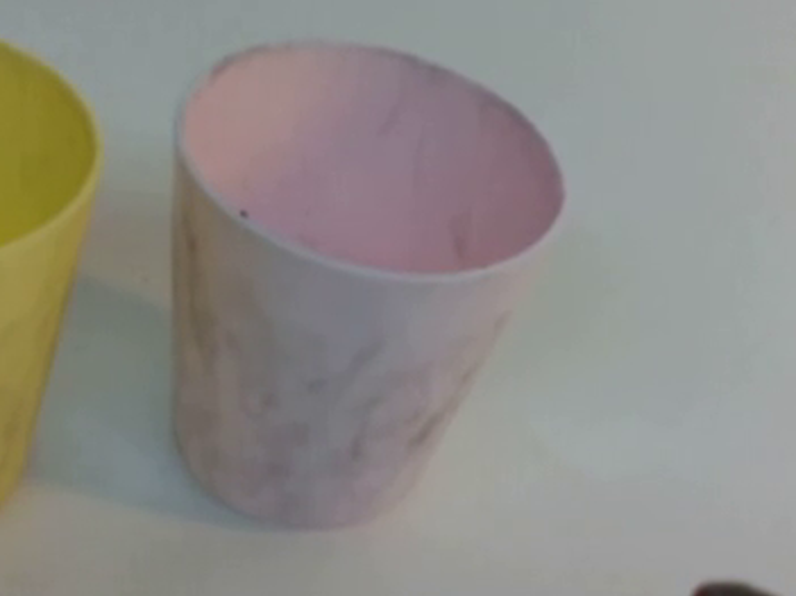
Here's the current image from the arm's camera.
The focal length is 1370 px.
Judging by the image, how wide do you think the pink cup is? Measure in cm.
~6.8 centimeters.
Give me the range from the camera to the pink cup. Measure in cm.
~31.6 centimeters.
